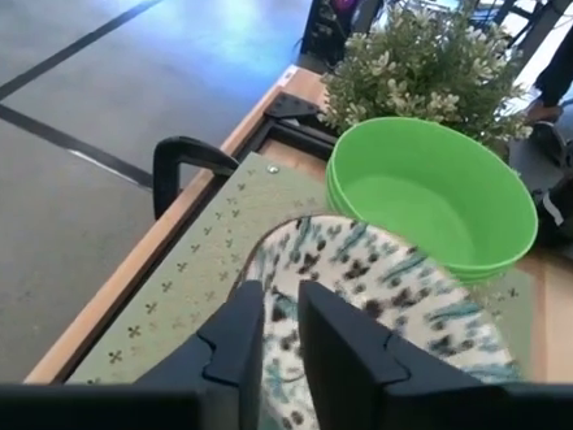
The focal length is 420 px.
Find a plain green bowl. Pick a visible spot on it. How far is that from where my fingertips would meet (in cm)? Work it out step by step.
Where the fingertips would meet: at (283, 302), depth ≈ 11.0 cm
Plain green bowl: at (419, 181), depth ≈ 27.5 cm
Ahead = object depth − fingertip depth = 27.5 − 11.0 = 16.5 cm
Right of the fingertips ≈ 10.4 cm
Down from the fingertips ≈ -5.1 cm
Straight-line distance = √(ahead² + right² + down²) = √(16.5² + 10.4² + (-5.1)²) = 20.2 cm
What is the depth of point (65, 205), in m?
1.306
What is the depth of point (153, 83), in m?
1.785
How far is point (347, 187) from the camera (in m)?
0.264
